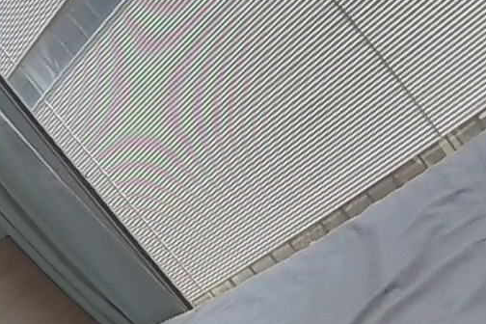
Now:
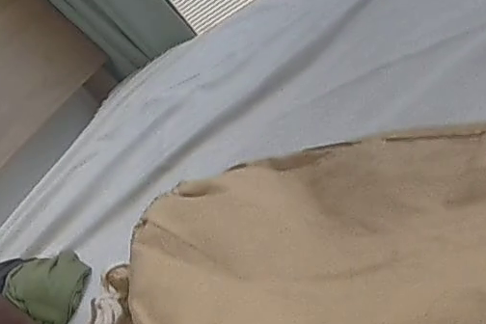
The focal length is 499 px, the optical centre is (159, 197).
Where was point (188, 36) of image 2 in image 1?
[177, 309]
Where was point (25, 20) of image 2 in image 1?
[18, 290]
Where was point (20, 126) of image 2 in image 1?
out of view
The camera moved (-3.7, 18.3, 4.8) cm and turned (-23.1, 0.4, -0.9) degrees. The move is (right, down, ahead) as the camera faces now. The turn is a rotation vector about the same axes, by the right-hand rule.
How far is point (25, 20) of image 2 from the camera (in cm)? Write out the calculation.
Same point in image 1: (18, 290)
Lens distortion: too large to triangulate
Depth by eye ≈ 130.5 cm
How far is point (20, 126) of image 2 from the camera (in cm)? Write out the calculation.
Same point in image 1: out of view, so can't triangulate
Depth by eye ≈ 119.3 cm
